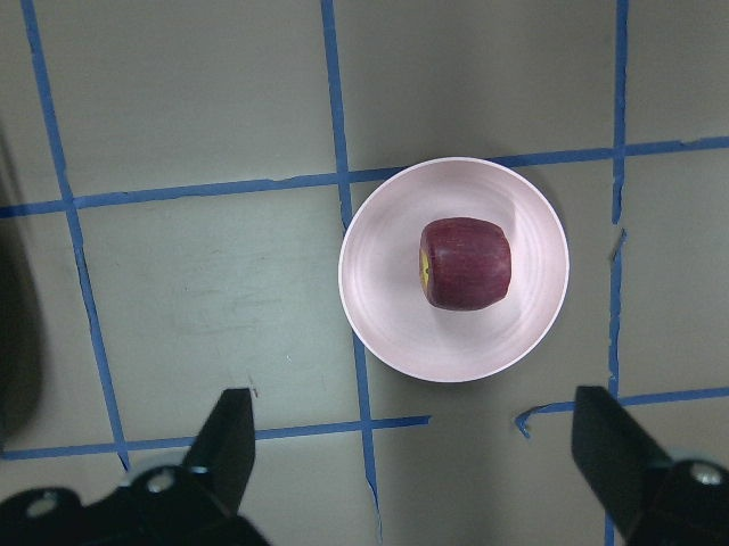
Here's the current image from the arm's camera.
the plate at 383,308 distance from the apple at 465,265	11.1 centimeters
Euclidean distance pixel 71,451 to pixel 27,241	20.8 centimeters
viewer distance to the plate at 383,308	48.4 centimeters
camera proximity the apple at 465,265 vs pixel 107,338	the apple at 465,265
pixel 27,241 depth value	47.0 centimeters
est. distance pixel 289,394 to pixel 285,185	19.7 centimeters
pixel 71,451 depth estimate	51.8 centimeters
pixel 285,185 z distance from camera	46.4 centimeters
